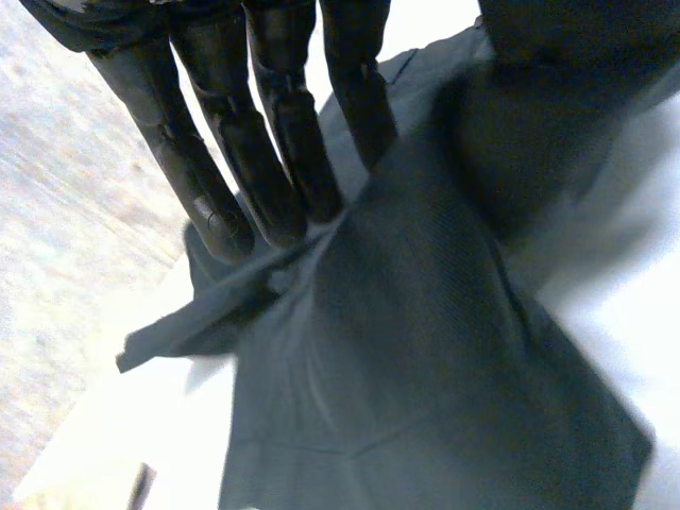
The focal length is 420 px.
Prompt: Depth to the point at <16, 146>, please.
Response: 612 mm.

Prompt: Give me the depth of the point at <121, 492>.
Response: 309 mm.

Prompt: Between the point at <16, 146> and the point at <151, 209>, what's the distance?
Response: 204 mm.

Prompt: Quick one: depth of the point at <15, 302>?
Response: 608 mm.

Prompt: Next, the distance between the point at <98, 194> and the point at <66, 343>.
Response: 240 mm.

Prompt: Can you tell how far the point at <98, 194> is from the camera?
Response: 673 mm.

